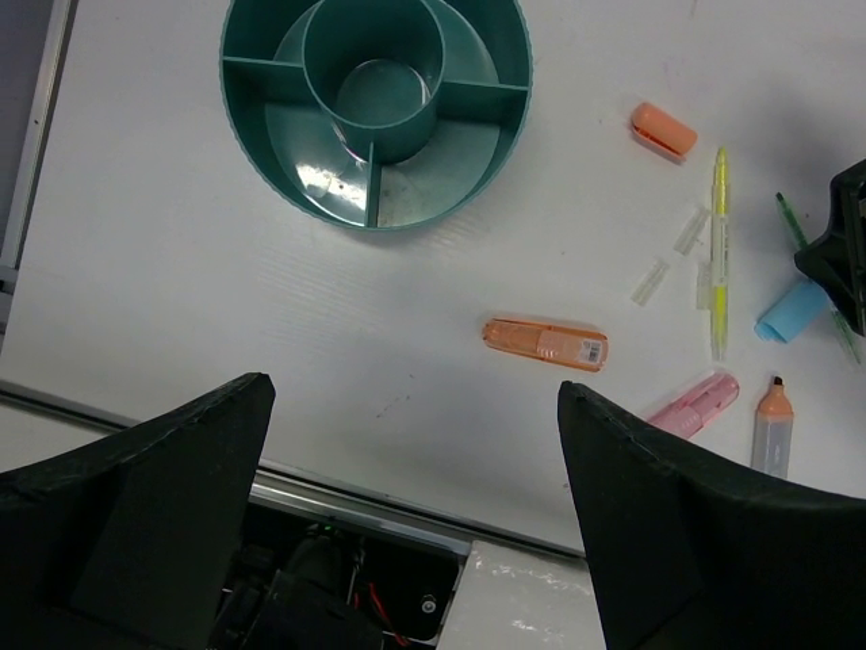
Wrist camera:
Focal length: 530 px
Q1. Is the teal divided bowl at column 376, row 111 to your left, gripper-wise? (yes/no)
A1. Yes.

Q2. what depth is the teal divided bowl at
Reply in plain English.
A2. Roughly 32 cm.

